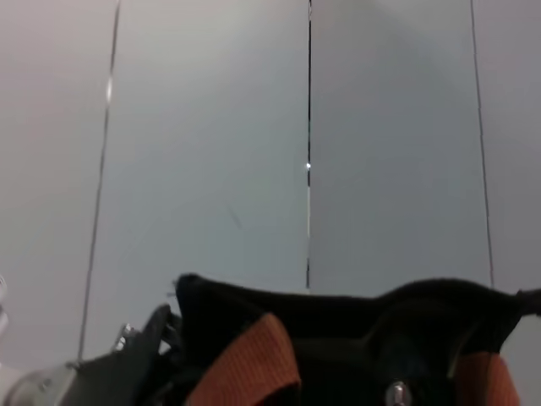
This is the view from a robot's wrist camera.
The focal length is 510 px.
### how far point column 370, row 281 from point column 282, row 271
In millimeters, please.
185 millimeters or so.

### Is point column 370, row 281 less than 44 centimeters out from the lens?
No.

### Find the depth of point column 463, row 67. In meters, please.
I'd estimate 0.752 meters.

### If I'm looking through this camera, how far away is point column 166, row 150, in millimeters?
That's 897 millimeters.

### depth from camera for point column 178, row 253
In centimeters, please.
Approximately 87.7 centimeters.

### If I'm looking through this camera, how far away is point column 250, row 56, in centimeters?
I'd say 102.2 centimeters.

